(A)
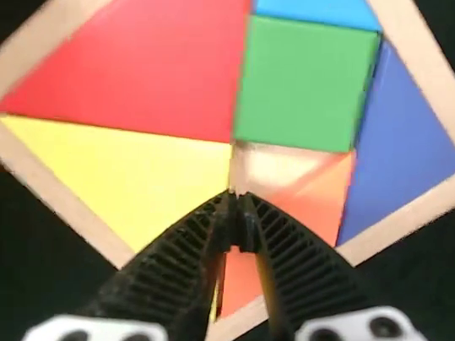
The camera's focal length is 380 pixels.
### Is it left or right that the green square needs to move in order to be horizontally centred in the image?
Left.

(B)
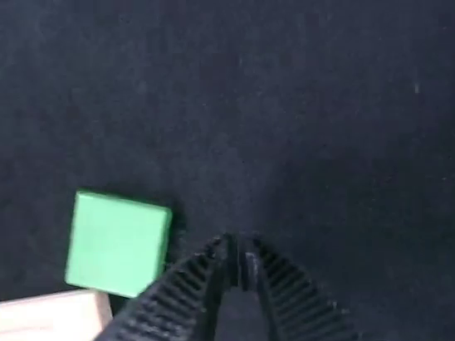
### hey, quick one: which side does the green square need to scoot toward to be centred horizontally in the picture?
Right.

